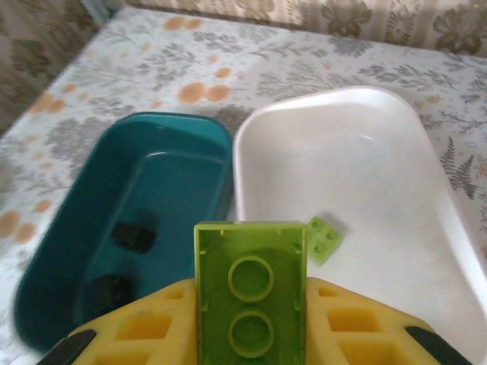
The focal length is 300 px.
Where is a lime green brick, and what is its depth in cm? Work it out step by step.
Pixel: (251, 264)
Endpoints: (196, 293), (305, 293)
Apparent span = 305 - 196 = 109 px
Actual span ≈ 2.9 cm
Distance from the camera = focal length · actual span / apparent span = 300 · 2.9 / 109 = 8.0 cm
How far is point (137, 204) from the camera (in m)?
0.353
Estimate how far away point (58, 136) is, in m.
0.449
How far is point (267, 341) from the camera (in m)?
0.081
